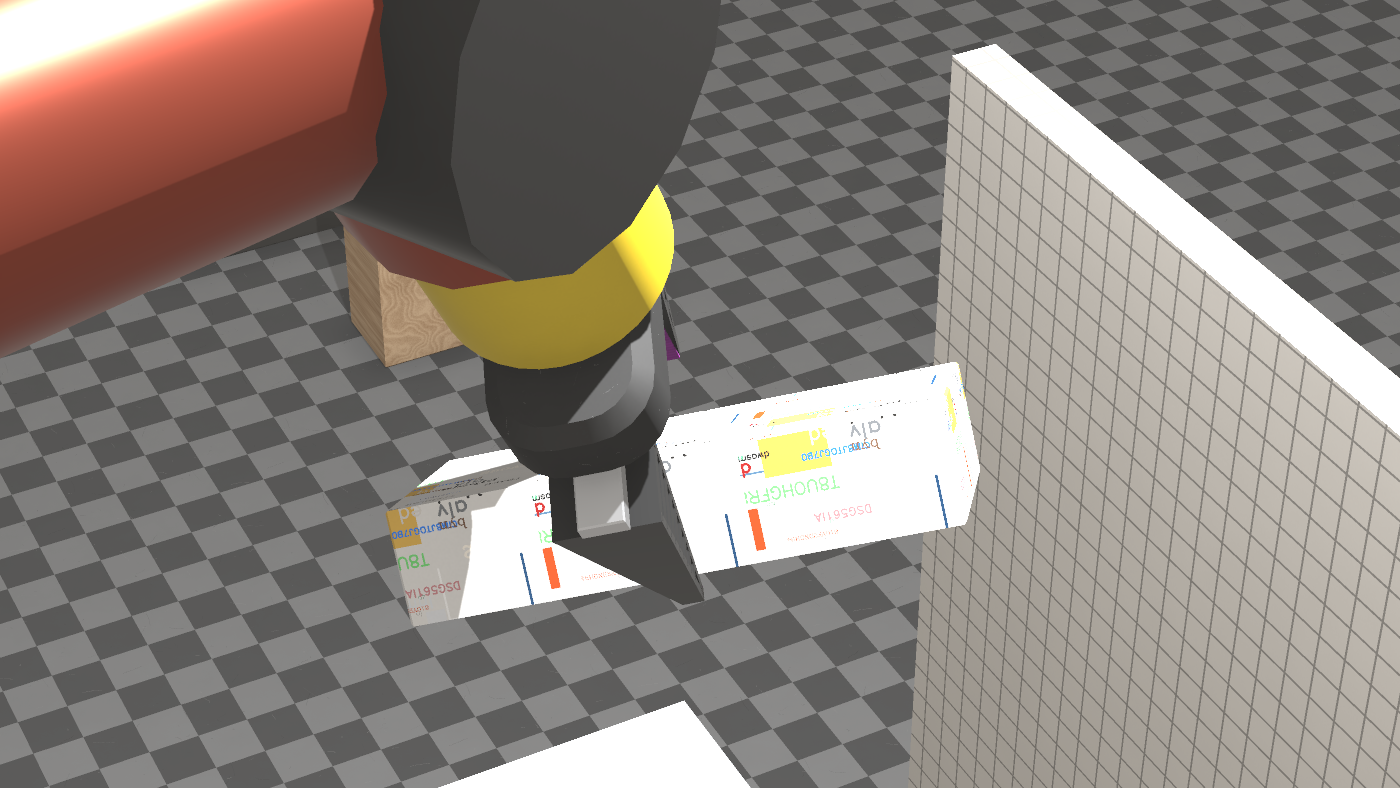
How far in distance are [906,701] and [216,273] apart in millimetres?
884

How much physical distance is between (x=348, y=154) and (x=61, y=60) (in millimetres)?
81

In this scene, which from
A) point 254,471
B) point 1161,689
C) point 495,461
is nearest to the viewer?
point 495,461

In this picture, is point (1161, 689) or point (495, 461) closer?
point (495, 461)

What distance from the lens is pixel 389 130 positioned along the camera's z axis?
1.962ft

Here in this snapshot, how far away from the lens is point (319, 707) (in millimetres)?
2345

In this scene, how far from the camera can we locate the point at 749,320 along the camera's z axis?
278.0 centimetres

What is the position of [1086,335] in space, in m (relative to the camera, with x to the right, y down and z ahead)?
(0.148, -0.022, 1.116)

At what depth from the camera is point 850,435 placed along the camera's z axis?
84.1cm

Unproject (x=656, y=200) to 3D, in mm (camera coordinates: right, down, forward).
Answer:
(-11, -49, 740)

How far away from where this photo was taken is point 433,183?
0.601m

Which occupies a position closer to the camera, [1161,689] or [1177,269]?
[1177,269]

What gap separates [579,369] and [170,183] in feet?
0.705

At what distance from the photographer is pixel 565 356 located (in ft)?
2.436

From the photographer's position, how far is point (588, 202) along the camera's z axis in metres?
0.645

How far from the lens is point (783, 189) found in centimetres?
296.6

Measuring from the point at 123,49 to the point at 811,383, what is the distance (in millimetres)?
2171

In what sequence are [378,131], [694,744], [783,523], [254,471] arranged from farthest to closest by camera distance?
[254,471] → [694,744] → [783,523] → [378,131]

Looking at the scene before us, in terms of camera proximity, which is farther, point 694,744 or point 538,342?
point 694,744

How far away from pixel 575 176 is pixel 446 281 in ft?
0.225

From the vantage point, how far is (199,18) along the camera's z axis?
0.555 metres

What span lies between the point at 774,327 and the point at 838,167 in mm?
294

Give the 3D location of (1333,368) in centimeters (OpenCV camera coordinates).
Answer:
(21.3, -0.9, 98.2)
